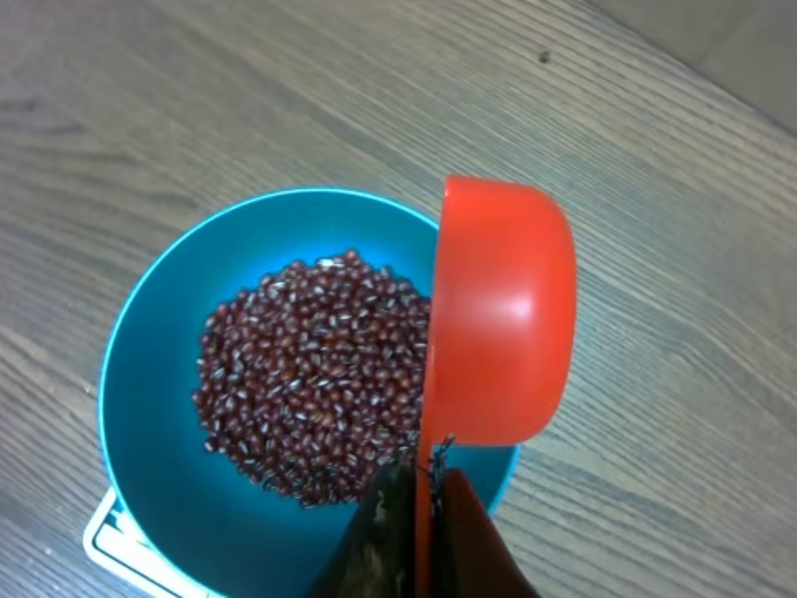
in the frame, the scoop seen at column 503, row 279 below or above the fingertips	above
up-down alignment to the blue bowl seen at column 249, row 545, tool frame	12.3 centimeters down
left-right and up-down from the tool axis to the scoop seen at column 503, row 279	1.3 centimeters right; 3.2 centimeters up
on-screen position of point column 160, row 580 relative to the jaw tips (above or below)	below
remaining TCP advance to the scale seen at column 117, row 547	12.5 centimeters
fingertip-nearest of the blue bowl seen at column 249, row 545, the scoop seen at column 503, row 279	the scoop
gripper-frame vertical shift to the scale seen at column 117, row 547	16.2 centimeters down
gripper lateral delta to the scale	16.6 centimeters left
